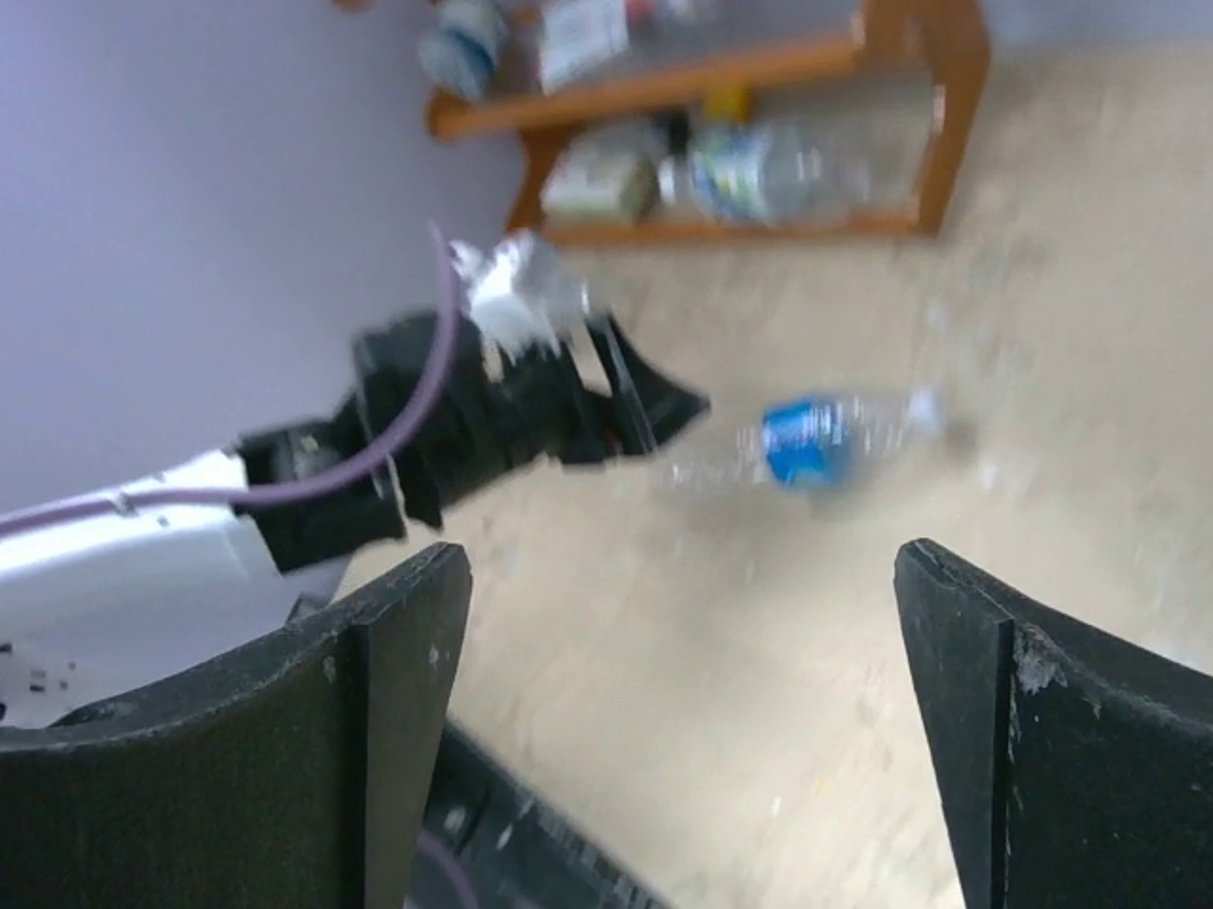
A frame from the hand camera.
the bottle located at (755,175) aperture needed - 78 mm
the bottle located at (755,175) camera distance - 637 mm
